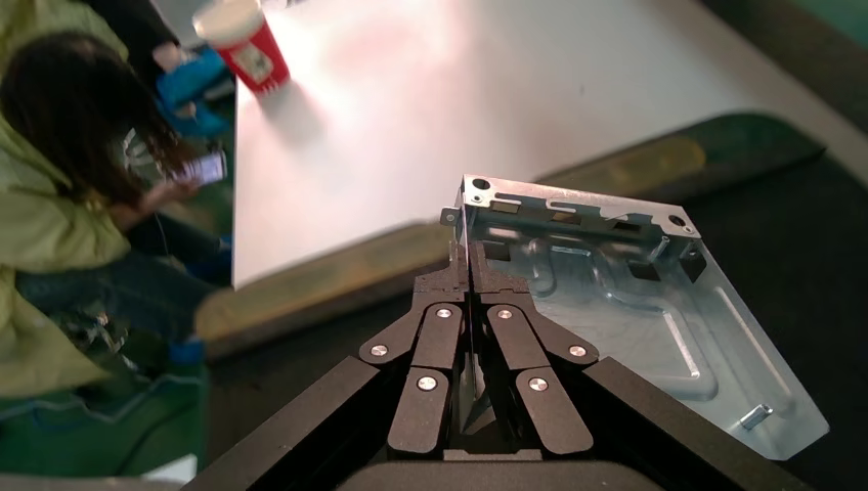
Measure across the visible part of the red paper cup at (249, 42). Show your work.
Real size ≈ 7.5 cm
Opposite edges: (221, 55), (271, 33)
Size in the image = √((271 − 221)² + (55 − 33)²) = 55 px
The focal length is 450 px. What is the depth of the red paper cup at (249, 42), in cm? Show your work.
Distance from the camera = focal length × real size / size in the image = 450 × 7.5 / 55 = 61.4 cm
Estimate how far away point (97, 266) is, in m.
1.19
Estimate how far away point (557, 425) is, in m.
0.08
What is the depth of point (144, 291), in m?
1.32
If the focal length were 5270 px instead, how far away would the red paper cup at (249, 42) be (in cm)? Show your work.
Distance from the camera = focal length × real size / size in the image = 5270 × 7.5 / 55 = 718.6 cm
